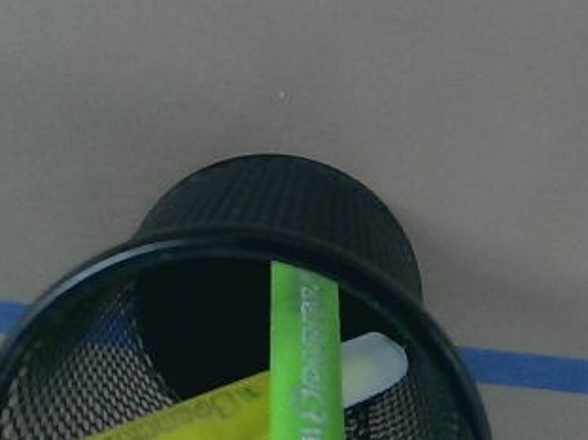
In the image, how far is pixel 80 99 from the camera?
231 mm

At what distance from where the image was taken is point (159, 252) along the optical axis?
14.1 cm

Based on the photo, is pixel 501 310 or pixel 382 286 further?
pixel 501 310

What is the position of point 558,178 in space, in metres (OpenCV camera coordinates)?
(0.069, -0.011, 0.230)

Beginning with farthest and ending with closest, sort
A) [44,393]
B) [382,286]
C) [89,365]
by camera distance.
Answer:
[89,365] → [44,393] → [382,286]

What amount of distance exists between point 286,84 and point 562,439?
12.5 cm

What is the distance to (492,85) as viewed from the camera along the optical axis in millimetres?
225

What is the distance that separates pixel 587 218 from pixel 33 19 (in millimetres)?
155

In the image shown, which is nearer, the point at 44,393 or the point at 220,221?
the point at 220,221

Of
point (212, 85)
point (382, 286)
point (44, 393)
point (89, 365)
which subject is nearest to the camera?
point (382, 286)

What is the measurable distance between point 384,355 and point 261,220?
78mm

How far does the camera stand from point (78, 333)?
0.189 metres

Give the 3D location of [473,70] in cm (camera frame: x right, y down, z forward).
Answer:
(4.6, -3.8, 22.4)

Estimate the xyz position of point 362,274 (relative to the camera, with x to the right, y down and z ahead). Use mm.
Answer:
(11, 9, 140)

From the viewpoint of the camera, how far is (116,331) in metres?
0.238

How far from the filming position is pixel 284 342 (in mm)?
188

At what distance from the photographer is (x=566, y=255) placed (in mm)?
234

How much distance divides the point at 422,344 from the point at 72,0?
0.454 ft

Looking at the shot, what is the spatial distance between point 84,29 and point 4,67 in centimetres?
2.4

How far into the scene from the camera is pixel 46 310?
14.3cm

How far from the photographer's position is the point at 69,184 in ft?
0.778

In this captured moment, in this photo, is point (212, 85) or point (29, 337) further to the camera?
point (212, 85)
